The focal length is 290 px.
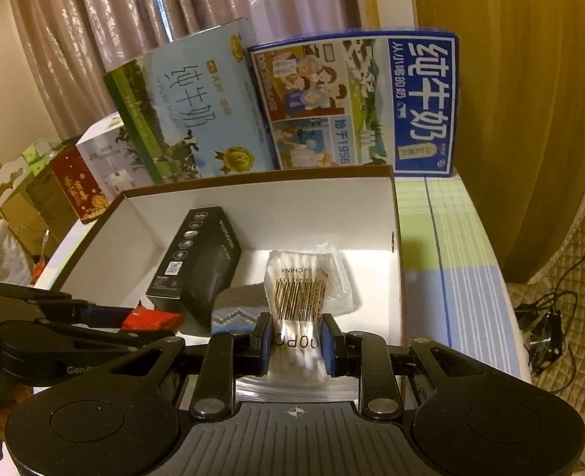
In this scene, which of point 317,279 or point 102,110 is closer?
point 317,279

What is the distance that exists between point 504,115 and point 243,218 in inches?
20.00

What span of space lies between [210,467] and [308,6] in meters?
1.375

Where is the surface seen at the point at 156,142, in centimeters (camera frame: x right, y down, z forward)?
(-21.3, -15.1, 41.2)

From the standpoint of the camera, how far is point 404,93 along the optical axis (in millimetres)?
347

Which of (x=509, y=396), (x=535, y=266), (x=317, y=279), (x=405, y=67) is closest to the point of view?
(x=509, y=396)

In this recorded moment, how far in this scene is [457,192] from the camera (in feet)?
1.287

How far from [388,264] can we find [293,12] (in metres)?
1.185

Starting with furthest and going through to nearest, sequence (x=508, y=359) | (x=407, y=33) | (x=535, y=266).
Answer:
(x=535, y=266), (x=407, y=33), (x=508, y=359)

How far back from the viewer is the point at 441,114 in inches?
13.84

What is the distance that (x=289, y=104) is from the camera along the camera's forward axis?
0.397 metres

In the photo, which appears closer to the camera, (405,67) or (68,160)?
(405,67)

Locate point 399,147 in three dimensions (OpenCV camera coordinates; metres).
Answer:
(0.158, -0.136, 0.407)

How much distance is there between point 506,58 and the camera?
0.341 meters

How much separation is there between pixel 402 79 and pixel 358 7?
954mm

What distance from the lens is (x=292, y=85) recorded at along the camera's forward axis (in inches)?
14.73

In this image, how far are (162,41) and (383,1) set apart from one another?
1008mm

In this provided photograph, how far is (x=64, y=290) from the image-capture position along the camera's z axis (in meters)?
0.260

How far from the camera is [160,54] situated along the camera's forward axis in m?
0.309

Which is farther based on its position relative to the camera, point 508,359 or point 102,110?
point 102,110

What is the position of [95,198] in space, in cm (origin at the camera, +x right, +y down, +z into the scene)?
(-41.4, -8.7, 52.2)

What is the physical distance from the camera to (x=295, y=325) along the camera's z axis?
13.1 centimetres

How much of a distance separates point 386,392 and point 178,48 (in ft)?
1.341
